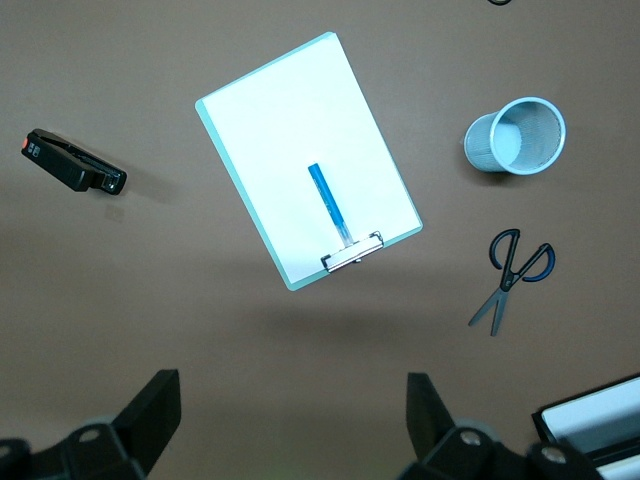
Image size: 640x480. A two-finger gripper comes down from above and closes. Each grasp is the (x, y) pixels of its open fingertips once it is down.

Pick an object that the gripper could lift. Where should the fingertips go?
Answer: [[50, 186], [77, 137]]

